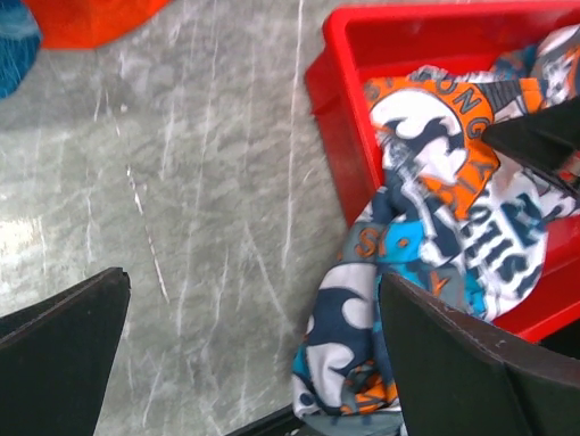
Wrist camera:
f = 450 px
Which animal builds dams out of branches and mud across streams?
The beaver
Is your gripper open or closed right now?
My gripper is open, with its two jaws well apart.
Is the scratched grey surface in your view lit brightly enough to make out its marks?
Yes, it's well lit
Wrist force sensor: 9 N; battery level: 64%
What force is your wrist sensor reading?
My wrist force sensor reads 9 N.
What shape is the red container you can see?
Rectangular, open-topped
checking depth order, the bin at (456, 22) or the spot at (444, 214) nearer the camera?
spot at (444, 214)
